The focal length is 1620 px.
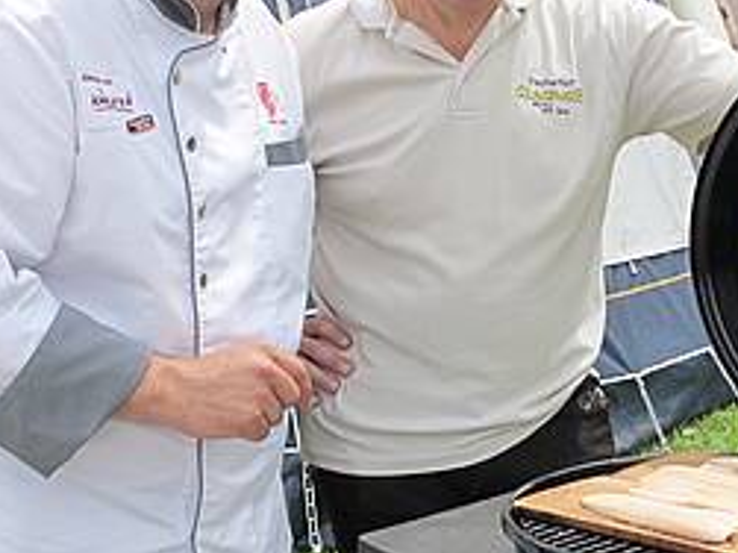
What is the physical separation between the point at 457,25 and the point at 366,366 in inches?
19.2

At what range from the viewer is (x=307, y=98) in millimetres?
2219

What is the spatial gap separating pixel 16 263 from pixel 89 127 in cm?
15

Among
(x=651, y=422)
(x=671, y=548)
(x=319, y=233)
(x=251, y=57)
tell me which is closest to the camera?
(x=671, y=548)

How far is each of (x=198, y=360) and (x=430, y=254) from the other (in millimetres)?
586

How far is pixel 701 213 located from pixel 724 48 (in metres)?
0.42

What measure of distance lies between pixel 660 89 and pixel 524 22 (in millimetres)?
216

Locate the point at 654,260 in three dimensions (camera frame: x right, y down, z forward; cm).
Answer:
(108, -6, 607)

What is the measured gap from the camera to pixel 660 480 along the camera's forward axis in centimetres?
184

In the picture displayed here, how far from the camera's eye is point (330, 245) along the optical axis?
7.42 ft

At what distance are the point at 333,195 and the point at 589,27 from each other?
442 mm

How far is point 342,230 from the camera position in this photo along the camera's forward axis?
225cm

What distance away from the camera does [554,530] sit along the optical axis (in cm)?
171

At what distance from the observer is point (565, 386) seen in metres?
2.34

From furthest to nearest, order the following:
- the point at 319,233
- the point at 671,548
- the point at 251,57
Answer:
the point at 319,233 > the point at 251,57 > the point at 671,548

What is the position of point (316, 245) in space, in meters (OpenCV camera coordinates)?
(-0.07, -0.04, 2.28)

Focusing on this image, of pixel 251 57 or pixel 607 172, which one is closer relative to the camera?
pixel 251 57

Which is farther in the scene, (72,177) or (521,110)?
(521,110)

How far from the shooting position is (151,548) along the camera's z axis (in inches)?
69.1

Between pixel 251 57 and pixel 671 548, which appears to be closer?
pixel 671 548

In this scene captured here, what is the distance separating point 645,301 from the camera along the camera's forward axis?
5963mm

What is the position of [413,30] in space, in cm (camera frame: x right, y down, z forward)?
(6, -34, 221)

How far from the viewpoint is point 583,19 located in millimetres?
2295
